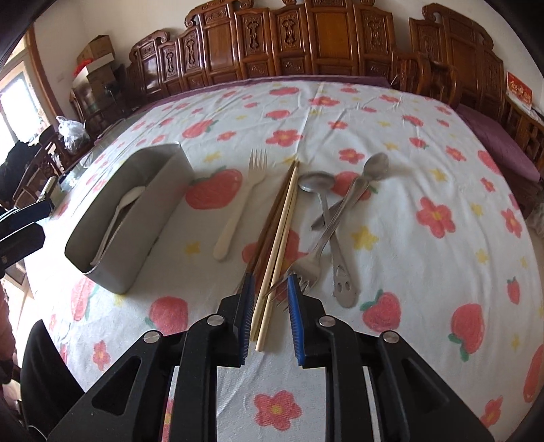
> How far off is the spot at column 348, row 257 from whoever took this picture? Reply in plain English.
By my estimate, the spot at column 348, row 257 is 175 millimeters from the camera.
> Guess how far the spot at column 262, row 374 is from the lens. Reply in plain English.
From the viewpoint of this photo, the spot at column 262, row 374 is 129 millimeters away.
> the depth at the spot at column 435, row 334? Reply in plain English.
The distance between the lens and the spot at column 435, row 334 is 116 millimeters.
